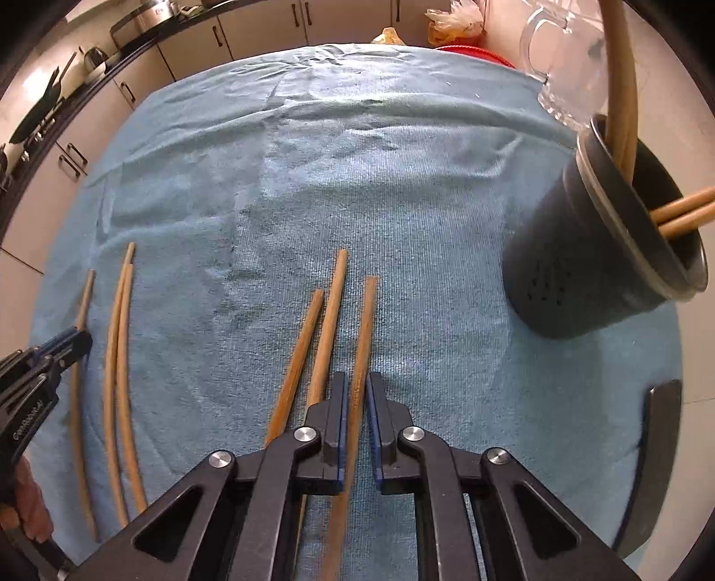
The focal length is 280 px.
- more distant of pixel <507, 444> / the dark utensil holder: pixel <507, 444>
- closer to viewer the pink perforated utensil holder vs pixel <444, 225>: pink perforated utensil holder not found
